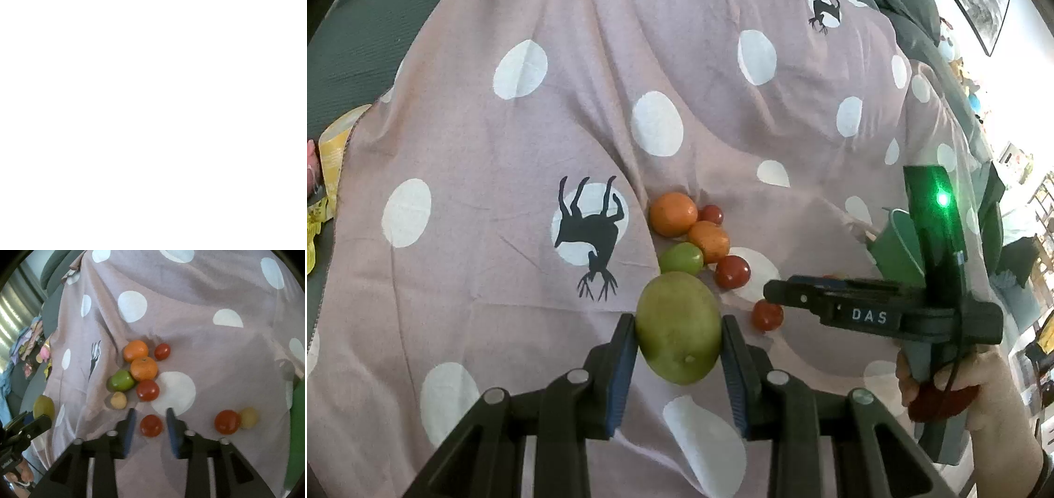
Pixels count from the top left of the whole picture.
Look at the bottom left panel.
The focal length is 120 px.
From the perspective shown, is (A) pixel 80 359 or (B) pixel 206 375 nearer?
(B) pixel 206 375

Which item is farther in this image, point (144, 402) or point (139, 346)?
point (139, 346)

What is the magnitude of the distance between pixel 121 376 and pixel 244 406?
177 millimetres

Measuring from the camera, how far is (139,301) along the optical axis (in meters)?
0.190

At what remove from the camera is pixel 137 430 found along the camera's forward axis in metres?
0.145

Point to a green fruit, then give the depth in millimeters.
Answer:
(122, 380), 174 millimeters

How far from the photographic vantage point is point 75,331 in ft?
0.932

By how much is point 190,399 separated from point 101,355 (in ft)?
0.538

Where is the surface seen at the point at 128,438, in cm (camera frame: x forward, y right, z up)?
(7.8, -1.7, -4.2)

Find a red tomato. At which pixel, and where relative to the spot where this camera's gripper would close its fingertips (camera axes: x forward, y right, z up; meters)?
(151, 426), offset (-0.001, -0.002, -0.016)

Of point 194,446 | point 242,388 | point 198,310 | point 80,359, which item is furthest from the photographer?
point 80,359

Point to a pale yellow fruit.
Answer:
(248, 418)

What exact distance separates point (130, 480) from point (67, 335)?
1.416 ft

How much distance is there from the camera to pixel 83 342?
0.869ft

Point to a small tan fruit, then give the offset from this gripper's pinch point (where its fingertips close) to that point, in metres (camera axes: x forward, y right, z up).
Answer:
(118, 400), offset (0.036, -0.049, 0.007)

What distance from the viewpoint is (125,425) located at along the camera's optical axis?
0.087 metres

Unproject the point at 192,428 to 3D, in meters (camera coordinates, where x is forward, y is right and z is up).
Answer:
(0.126, 0.049, -0.057)

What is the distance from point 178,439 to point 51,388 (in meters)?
0.426

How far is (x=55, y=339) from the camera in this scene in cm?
29.7

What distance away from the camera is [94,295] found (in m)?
0.198

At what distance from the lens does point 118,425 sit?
0.087 meters
